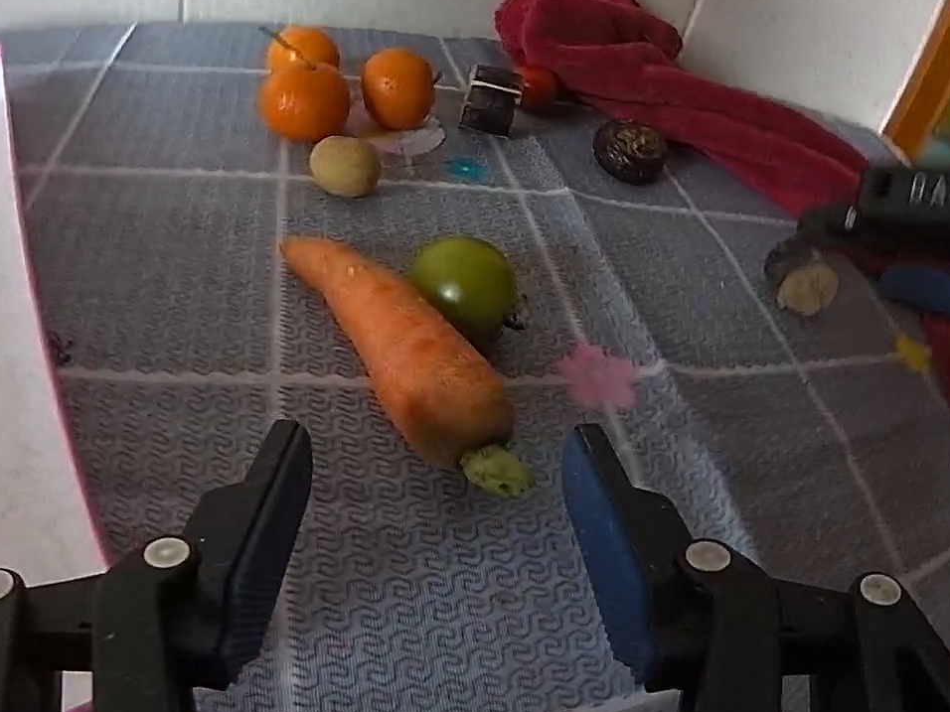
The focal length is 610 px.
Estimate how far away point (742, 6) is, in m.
0.453
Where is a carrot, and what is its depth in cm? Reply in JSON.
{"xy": [405, 343], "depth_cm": 16.2}
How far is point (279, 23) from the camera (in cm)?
39.0
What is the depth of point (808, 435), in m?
0.199
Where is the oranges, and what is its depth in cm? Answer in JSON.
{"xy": [306, 99], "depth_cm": 25.7}
